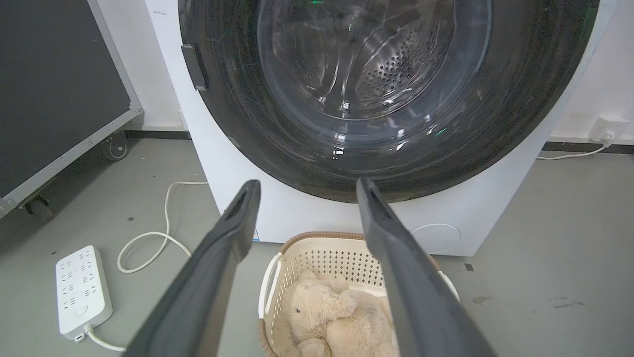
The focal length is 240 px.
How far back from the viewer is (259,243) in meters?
0.657

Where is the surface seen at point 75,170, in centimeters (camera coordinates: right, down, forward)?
(-104.1, -1.2, 101.0)

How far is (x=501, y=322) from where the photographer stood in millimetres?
486

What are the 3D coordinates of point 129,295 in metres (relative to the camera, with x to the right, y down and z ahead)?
(-0.445, 0.295, 0.563)

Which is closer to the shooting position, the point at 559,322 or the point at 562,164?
the point at 559,322

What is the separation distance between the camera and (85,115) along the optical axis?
2.739 ft

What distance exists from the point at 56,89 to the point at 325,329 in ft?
3.456

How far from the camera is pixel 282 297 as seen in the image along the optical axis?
1.468 feet

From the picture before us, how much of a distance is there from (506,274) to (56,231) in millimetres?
1309

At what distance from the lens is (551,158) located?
903 millimetres

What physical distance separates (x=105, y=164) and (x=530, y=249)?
156.2 cm

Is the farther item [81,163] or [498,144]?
[81,163]

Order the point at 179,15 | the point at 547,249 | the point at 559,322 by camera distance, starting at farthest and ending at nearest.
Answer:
the point at 547,249 → the point at 559,322 → the point at 179,15

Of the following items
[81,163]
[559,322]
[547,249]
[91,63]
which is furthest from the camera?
[81,163]

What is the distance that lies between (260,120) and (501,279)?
649 millimetres

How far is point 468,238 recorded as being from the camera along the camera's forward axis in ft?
1.741

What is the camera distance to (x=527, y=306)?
1.658ft

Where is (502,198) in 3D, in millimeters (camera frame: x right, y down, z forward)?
(357, 49, 450)

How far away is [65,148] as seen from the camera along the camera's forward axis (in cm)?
77.5

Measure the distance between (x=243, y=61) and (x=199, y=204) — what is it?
591 millimetres

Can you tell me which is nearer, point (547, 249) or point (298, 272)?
point (298, 272)

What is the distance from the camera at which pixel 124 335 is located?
49.4 cm

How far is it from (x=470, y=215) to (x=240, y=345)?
1.739ft
